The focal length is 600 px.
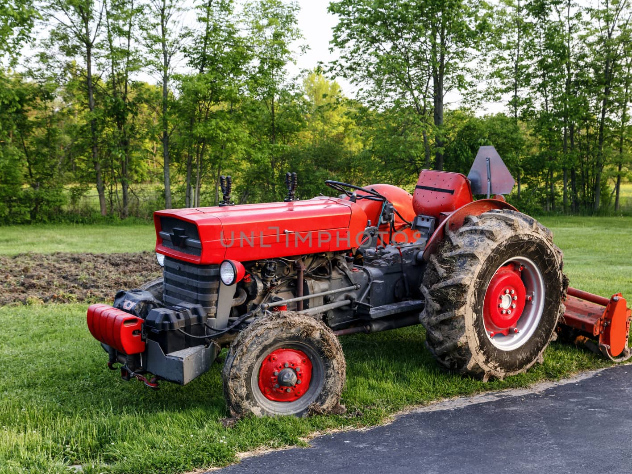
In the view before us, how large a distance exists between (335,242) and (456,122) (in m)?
20.6

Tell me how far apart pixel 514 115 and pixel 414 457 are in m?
25.3

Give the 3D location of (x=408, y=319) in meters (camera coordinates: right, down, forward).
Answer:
(0.78, 0.69, 5.06)

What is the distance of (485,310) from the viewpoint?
478 cm

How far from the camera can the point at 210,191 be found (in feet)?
85.8

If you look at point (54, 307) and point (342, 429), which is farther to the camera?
point (54, 307)

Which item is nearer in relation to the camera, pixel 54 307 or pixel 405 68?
pixel 54 307

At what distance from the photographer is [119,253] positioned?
39.6 feet

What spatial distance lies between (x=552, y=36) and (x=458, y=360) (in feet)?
80.4

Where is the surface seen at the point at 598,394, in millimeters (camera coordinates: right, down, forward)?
(2099, 1173, 4458)

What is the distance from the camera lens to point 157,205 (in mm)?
23619

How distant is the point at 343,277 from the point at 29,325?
373cm

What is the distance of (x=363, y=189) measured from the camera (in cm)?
542

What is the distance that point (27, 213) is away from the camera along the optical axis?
816 inches

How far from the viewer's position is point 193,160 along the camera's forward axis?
2530cm

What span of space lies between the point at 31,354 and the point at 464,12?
21.3 m

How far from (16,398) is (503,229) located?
3.84m

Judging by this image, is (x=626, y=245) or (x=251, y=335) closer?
(x=251, y=335)

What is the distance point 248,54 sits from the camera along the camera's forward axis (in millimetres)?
23433

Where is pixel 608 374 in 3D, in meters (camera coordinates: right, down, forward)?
(2.40, 1.13, 4.92)

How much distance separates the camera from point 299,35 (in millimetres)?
25104

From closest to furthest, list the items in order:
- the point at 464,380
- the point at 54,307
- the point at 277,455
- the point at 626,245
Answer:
the point at 277,455 < the point at 464,380 < the point at 54,307 < the point at 626,245

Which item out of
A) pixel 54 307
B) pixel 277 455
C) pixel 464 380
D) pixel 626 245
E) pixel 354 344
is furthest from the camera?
pixel 626 245
